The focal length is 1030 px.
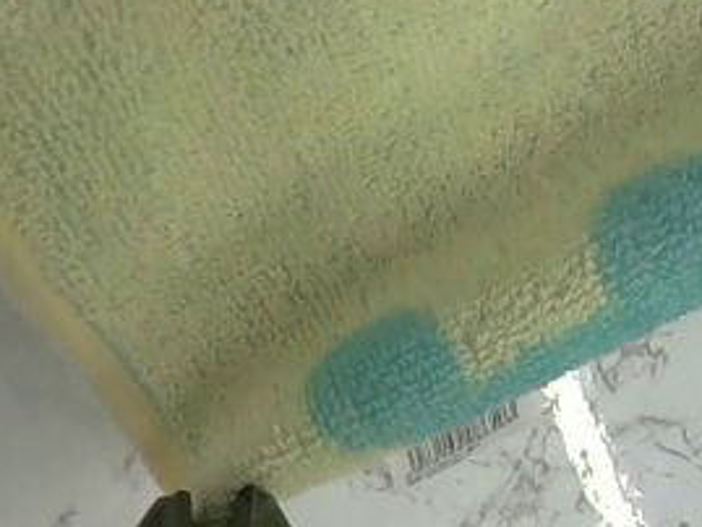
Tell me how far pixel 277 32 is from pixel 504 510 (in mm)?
113

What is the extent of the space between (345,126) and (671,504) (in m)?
0.126

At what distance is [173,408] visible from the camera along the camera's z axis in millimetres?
151

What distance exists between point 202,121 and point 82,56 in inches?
0.73

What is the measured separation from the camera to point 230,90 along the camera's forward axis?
0.141 meters

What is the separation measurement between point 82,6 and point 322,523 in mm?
108

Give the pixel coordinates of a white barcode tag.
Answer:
(463, 442)

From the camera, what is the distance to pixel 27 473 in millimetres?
166

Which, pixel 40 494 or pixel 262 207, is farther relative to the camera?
pixel 40 494

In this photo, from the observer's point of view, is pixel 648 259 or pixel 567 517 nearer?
pixel 648 259

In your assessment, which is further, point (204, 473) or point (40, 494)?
point (40, 494)

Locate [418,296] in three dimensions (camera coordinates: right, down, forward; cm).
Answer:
(0.9, 0.5, 14.7)

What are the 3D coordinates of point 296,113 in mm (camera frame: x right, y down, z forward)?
(-8, -20, 145)

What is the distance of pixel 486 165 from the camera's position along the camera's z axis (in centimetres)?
15.1

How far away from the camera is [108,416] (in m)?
0.168

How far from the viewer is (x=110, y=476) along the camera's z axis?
17.3 centimetres

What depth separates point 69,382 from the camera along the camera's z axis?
16.2 centimetres

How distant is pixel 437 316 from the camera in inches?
5.74

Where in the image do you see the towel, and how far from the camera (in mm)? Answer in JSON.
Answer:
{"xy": [416, 69], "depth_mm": 147}
